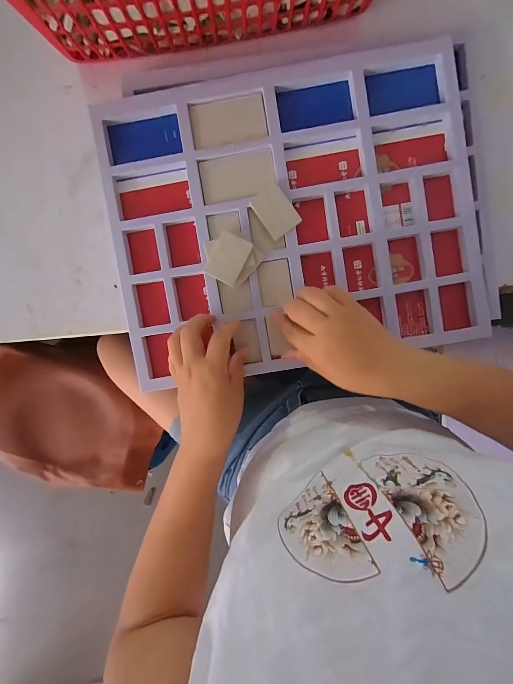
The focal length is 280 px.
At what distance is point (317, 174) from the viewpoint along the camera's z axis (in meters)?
0.346

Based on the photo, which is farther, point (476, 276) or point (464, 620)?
point (476, 276)

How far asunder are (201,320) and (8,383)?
0.557 m

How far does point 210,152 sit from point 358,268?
8.92 inches

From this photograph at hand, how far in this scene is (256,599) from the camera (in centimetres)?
18.1

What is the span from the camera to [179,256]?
0.347 m

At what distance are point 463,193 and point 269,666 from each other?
455mm

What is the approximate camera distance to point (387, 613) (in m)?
0.148

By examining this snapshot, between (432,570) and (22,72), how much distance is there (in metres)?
0.691

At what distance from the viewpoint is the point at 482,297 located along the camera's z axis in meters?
0.332

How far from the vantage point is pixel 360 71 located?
1.076 feet

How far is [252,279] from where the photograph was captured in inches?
13.46

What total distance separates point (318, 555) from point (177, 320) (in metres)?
0.272

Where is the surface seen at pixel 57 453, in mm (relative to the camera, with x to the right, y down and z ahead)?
(-419, 234, 597)

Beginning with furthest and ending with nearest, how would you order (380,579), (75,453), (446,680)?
(75,453), (380,579), (446,680)

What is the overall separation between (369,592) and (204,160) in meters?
0.422

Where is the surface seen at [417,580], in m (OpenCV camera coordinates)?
(0.088, 0.130, 0.155)

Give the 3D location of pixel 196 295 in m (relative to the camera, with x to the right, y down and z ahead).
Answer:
(-0.076, -0.058, 0.356)

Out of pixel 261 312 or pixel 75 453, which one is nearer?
pixel 261 312

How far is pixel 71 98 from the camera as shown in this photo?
1.246 ft

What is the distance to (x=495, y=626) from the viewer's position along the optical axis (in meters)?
0.133

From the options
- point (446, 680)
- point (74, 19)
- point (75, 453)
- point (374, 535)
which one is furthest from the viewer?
point (75, 453)

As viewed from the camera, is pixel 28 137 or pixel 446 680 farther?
pixel 28 137
